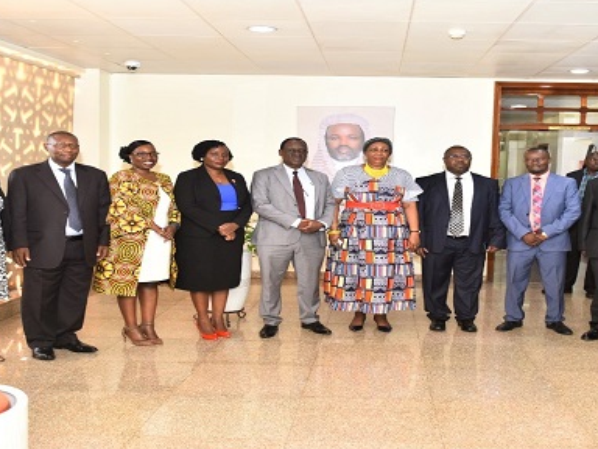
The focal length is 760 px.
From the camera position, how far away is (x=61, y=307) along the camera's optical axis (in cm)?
530

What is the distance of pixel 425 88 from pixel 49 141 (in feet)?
16.4

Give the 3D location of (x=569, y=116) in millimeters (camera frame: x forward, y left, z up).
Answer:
(9379, -3432, 1376)

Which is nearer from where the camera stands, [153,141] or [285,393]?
[285,393]

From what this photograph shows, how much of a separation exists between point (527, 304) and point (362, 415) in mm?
3768

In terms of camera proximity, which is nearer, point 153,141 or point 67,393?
point 67,393

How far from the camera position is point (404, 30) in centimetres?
587

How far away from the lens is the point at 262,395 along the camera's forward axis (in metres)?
4.40

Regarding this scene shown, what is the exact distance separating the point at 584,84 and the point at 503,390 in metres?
5.46

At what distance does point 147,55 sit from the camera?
7723 mm

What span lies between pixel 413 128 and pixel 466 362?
4377mm

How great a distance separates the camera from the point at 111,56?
7.85 meters

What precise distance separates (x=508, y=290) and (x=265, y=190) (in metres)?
2.17

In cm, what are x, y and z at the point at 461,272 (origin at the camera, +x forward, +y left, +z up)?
(596, -130, -38)

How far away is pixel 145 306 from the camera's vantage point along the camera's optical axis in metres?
5.63

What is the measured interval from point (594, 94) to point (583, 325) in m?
3.60

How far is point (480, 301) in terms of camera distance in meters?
7.56

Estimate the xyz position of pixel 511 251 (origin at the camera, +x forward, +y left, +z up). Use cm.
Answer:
(599, -171, -22)

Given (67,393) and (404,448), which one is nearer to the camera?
(404,448)

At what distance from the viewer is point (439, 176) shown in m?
5.95

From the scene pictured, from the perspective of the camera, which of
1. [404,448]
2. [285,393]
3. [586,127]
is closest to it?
[404,448]

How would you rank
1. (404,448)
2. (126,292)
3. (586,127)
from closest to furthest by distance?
1. (404,448)
2. (126,292)
3. (586,127)

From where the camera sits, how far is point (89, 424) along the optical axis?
393 cm
